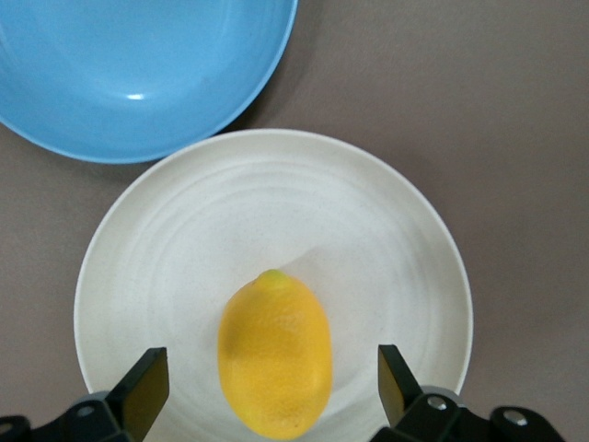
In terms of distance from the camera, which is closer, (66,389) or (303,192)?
(303,192)

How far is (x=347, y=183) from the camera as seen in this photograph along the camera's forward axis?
0.206 metres

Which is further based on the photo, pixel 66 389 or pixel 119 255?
pixel 66 389

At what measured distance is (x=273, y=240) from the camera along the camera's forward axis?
0.719 ft

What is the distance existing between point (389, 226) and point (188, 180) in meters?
0.117

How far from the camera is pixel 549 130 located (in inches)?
8.57

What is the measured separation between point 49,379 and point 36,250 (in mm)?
91

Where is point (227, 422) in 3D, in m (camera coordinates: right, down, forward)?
(-0.044, 0.128, 0.226)

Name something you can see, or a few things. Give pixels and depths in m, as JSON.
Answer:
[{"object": "plate", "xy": [184, 250], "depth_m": 0.216}, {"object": "lemon", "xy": [275, 355], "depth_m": 0.174}]

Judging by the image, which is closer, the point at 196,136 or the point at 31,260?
the point at 196,136

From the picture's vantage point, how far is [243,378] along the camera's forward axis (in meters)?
0.176

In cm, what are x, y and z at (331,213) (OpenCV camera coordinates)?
(2.1, -0.6, 21.4)

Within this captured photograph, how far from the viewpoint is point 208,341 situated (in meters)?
0.225

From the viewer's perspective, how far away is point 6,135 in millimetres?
220

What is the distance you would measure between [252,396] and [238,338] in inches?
1.13

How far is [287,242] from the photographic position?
21.9cm

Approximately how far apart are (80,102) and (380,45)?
0.180 meters

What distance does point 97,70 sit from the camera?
0.207 meters
